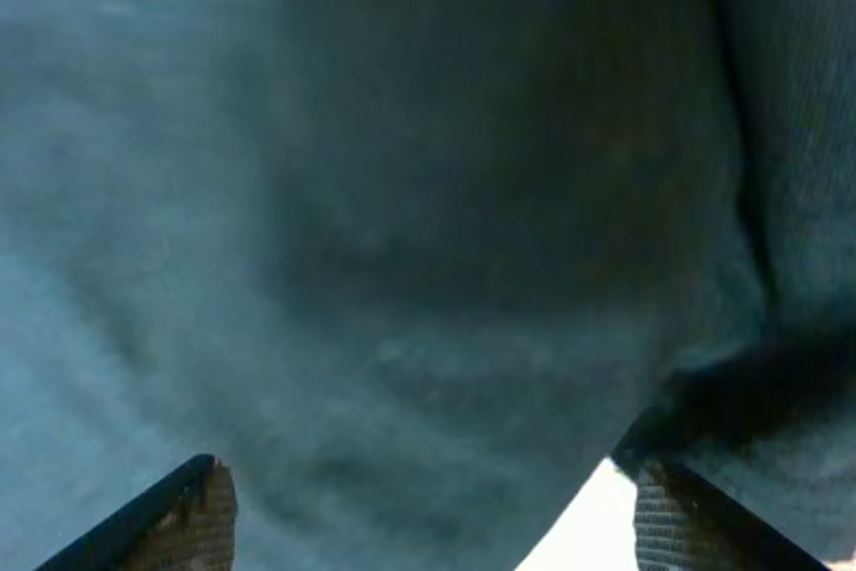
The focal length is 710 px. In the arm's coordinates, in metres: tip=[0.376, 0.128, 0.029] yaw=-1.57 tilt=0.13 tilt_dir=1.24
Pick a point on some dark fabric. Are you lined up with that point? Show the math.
Dark fabric: pixel (344, 168)
Going straight down, the gripper lands at: (457, 353)
Error right in the image: about -0.020 m
Error up in the image: about 0.033 m
Image right, in the arm's axes = (cos(yaw), sin(yaw)) = (cos(-1.57), sin(-1.57)) = (0.001, -1.000)
Image up, in the arm's axes = (-sin(yaw), cos(yaw)) = (1.000, 0.001)
Move = error right * image right + error up * image up = -0.020 * (0.001, -1.000) + 0.033 * (1.000, 0.001) = (0.033, 0.020) m
New position = tip + move = (0.376, 0.128) + (0.033, 0.020) = (0.409, 0.148) m
Distance to move = sqrt(0.033^2 + 0.020^2) = 0.039 m
Lined up (within 0.02 m)? 0.039 >= 0.02, so no
